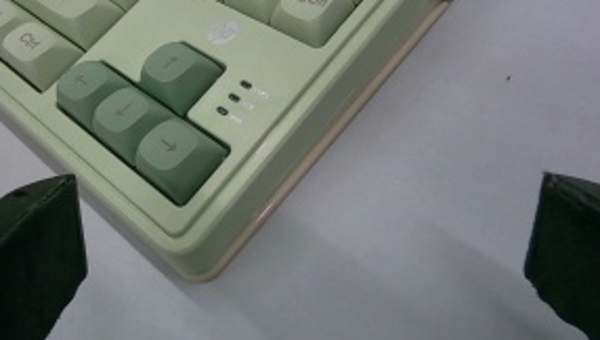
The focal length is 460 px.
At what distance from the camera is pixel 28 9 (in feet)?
0.49

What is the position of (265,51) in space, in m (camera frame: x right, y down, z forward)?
(-0.010, -0.033, 0.127)

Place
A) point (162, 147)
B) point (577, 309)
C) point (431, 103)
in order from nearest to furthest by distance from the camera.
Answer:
point (577, 309) < point (162, 147) < point (431, 103)

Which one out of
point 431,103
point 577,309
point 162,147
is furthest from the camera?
point 431,103

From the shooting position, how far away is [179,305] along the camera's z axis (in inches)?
4.82

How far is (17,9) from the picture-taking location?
144mm

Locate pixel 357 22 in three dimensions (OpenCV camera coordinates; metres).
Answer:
(0.016, -0.041, 0.128)

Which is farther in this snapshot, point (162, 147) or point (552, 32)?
point (552, 32)

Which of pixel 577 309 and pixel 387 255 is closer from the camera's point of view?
pixel 577 309

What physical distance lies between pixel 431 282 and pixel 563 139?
0.06 m

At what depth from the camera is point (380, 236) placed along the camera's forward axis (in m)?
0.13

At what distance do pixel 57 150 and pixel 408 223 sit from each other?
3.96 inches

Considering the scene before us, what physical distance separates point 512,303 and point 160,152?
94 millimetres

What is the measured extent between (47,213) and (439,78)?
4.76 inches

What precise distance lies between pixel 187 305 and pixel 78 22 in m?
0.09

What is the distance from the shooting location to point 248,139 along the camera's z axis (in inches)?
4.59

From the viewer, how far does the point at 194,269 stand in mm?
117

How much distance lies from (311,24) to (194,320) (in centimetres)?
8.6

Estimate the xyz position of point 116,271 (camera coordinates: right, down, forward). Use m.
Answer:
(-0.053, 0.029, 0.128)

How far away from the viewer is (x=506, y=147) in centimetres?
13.6

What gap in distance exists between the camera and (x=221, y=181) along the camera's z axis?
11.3 cm

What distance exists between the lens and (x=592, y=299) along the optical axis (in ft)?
0.25
